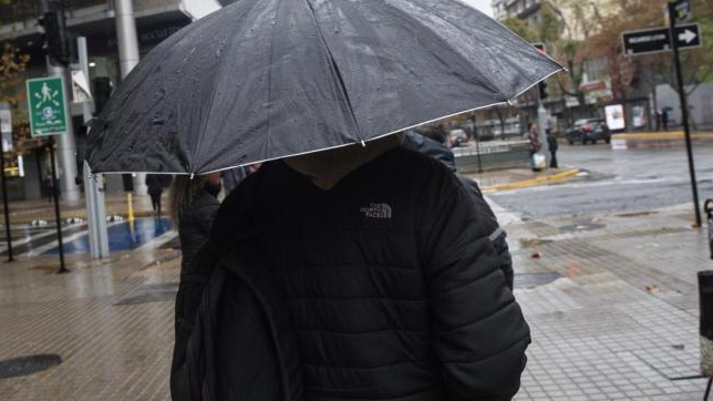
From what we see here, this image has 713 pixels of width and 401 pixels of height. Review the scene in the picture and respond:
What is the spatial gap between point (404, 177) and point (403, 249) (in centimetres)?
21

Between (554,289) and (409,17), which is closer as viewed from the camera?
(409,17)

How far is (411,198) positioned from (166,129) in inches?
28.3

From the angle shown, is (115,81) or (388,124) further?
(115,81)

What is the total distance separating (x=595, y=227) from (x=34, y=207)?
26.3 meters

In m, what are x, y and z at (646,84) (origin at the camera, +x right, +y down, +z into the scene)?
(21.65, -8.69, 55.55)

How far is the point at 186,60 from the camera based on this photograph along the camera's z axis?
7.08ft

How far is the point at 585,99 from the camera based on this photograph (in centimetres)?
6551

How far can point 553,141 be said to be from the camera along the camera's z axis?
27.1m

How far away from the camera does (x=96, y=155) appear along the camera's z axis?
222 cm

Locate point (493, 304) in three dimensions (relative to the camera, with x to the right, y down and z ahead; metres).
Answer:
(0.35, 0.27, 1.91)

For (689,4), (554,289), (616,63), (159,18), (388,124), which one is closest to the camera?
(388,124)

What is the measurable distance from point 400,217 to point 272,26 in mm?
663

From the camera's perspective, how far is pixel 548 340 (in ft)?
19.7

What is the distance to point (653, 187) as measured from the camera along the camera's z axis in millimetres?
17599

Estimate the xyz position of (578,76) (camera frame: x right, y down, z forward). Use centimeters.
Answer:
(1760, -983, 5858)

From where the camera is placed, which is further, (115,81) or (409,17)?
(115,81)

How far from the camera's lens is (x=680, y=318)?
20.4ft

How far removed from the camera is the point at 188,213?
178 inches

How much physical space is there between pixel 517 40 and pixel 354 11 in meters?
0.55

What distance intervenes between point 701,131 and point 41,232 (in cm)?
3942

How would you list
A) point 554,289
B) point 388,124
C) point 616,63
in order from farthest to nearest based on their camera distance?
point 616,63 > point 554,289 > point 388,124

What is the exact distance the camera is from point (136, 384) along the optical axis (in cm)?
549
